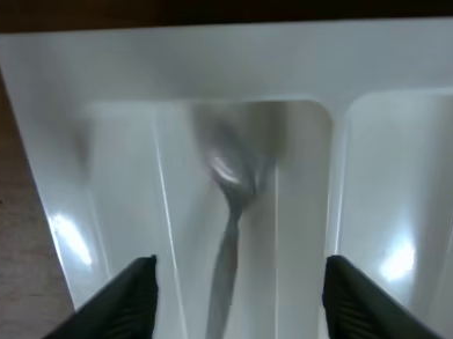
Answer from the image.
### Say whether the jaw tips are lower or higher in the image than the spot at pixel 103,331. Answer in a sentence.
The jaw tips are higher in the image.

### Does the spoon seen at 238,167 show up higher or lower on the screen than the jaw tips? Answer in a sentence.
The spoon seen at 238,167 is higher in the 2D image.

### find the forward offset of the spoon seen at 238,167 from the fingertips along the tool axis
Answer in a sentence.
Along the gripper's pointing direction, the spoon seen at 238,167 lies ahead of the fingertips by 0.075 m.

